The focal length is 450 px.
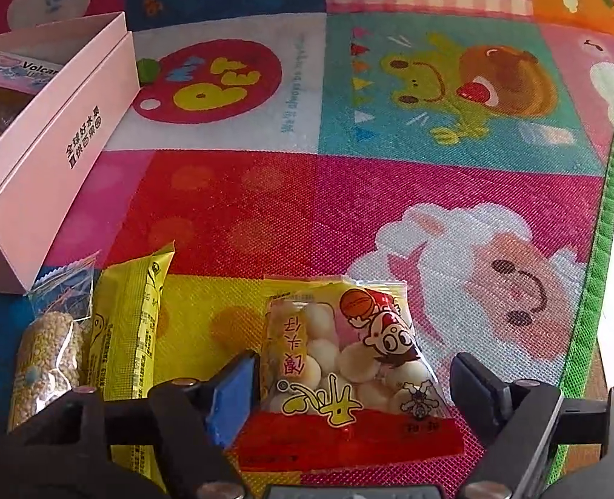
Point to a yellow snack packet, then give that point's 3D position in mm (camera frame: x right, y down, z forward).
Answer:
[130, 328], at (-66, 29, 157)

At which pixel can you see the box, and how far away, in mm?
(45, 159), 201 mm

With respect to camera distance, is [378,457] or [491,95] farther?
[491,95]

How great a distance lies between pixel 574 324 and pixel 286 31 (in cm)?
33.2

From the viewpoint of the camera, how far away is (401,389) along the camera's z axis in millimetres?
119

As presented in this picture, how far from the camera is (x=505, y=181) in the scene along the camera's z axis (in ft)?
0.845

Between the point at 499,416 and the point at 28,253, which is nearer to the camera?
the point at 499,416

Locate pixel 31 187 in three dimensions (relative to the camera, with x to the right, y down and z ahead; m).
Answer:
(-0.135, -0.030, 0.190)

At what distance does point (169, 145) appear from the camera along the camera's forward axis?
0.275 m

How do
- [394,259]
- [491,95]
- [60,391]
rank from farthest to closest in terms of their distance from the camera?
[491,95], [394,259], [60,391]

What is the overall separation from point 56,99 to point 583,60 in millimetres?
414

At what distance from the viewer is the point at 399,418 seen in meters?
0.117

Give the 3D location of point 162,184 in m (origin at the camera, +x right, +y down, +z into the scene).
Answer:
(-0.084, -0.037, 0.249)

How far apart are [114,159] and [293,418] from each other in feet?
0.709

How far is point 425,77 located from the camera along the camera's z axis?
1.083 feet

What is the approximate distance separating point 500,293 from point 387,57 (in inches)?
9.20

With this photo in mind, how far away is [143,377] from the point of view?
14.9cm

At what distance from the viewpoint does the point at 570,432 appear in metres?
0.078

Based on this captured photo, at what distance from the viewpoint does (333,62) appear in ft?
1.131
